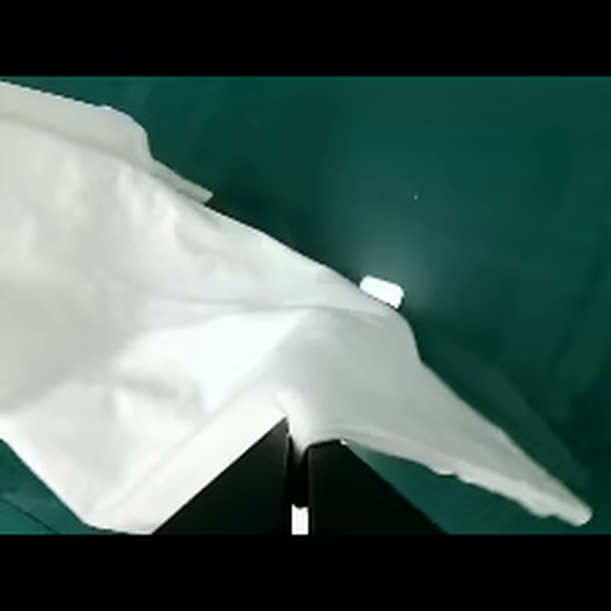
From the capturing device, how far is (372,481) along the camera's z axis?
0.125 meters

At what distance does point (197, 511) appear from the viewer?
11.2 centimetres

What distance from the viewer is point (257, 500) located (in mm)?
117
